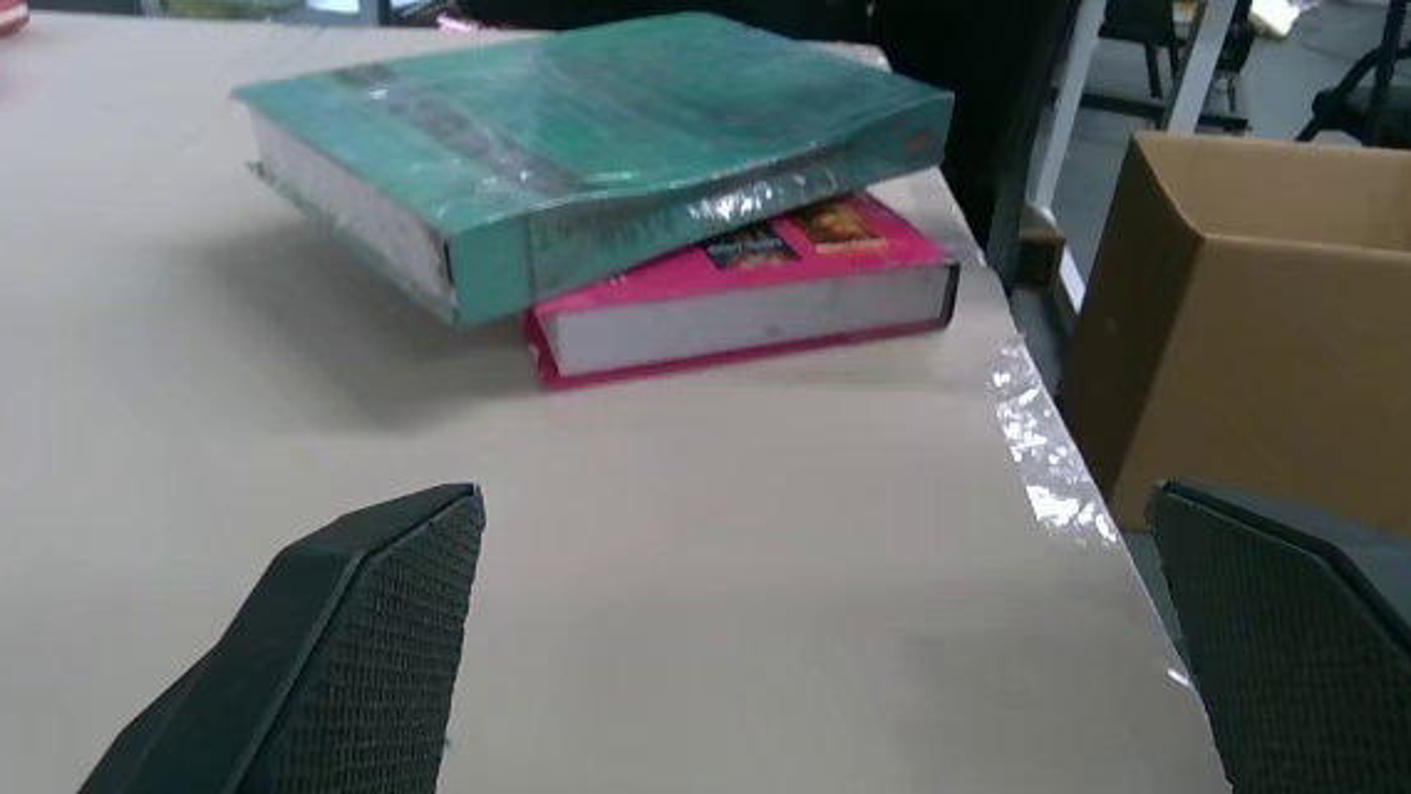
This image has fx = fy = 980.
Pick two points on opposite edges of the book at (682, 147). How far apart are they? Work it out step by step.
Physical span ≈ 25.1 cm
Edge pixels: (309, 212), (950, 102)
Span in pixels = √((950 - 309)² + (212 - 102)²) = 650 px
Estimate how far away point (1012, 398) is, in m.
0.329
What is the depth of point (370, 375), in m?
0.322
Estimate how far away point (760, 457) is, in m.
0.296
